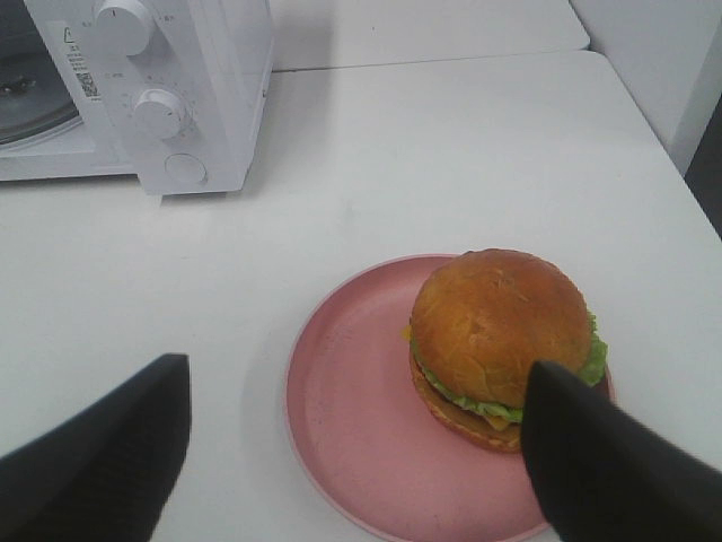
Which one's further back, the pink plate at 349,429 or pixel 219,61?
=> It's pixel 219,61.
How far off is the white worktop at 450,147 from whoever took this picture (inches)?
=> That's 22.8 inches.
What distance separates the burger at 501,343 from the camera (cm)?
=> 30.5 centimetres, roughly.
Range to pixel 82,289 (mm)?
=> Around 480 millimetres.
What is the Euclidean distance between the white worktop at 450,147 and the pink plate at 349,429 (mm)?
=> About 322 millimetres, straight-line.
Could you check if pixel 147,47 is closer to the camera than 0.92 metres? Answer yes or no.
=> yes
